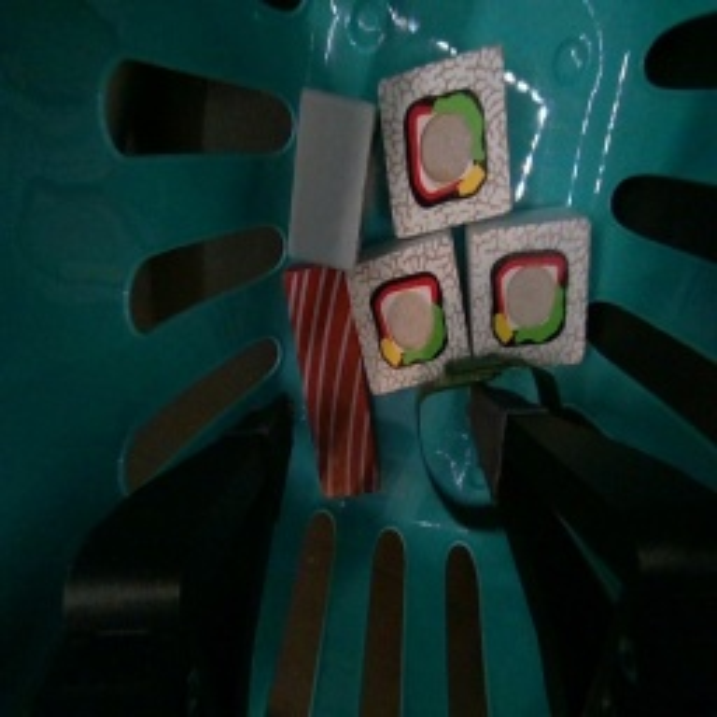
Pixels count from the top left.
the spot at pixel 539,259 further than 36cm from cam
No
